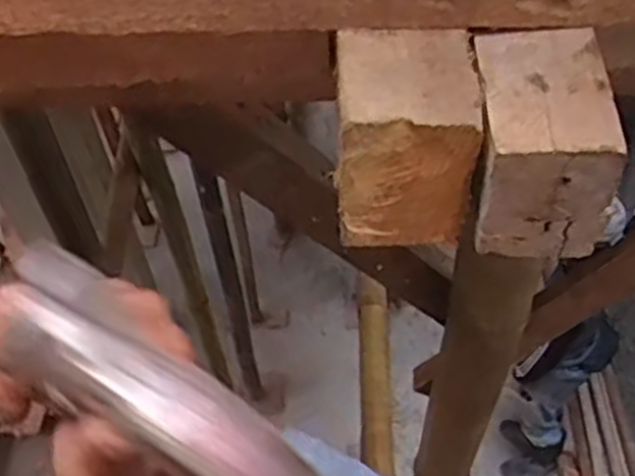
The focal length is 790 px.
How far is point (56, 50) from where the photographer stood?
0.361 meters

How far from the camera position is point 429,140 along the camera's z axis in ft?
0.903

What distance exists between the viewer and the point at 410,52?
290mm

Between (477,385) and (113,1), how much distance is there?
0.618 metres

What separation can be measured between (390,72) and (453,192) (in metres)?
0.050

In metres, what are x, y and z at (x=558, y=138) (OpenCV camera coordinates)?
(0.083, -0.034, 0.269)

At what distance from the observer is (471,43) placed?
30.0cm

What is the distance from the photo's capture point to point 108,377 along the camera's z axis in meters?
0.147

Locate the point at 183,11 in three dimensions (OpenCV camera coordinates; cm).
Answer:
(-4.6, -7.9, 29.1)

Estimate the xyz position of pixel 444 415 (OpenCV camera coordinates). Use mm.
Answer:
(151, 210, 914)

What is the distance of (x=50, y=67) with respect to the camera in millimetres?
366

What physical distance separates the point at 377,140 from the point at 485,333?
444 millimetres

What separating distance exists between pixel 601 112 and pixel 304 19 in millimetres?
111

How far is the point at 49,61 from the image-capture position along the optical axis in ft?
1.194

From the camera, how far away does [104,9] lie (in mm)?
289

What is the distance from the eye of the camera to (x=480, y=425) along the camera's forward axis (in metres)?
0.898

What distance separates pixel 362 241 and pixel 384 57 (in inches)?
2.88

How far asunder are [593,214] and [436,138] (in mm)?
71

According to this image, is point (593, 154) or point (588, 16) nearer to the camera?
point (593, 154)
